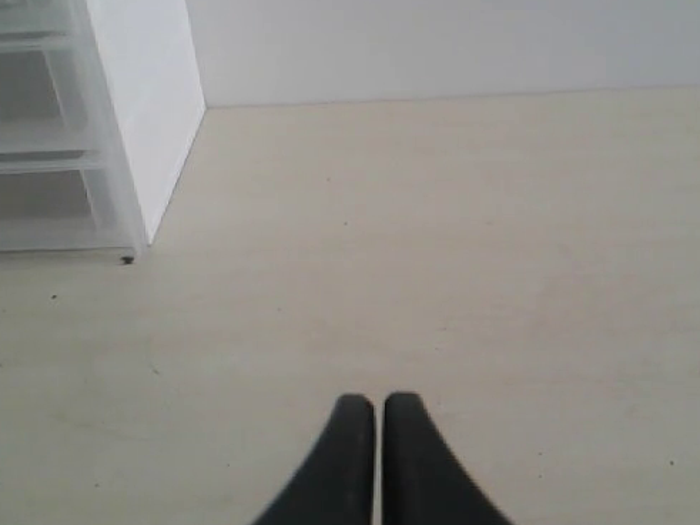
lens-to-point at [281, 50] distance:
64.3 centimetres.
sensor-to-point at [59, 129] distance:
43.8 centimetres.
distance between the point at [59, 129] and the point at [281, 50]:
26.0 centimetres.
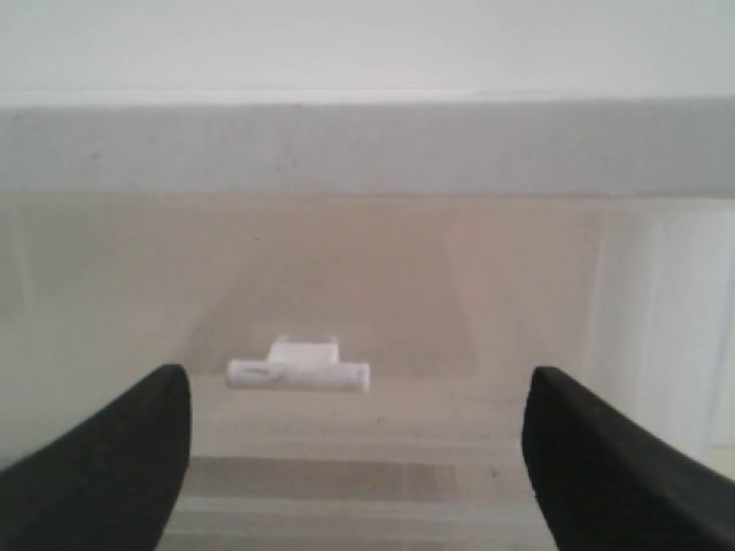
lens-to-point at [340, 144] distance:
10.9 centimetres.
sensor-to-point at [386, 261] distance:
13.5 centimetres.
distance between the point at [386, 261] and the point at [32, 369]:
9.3 centimetres.
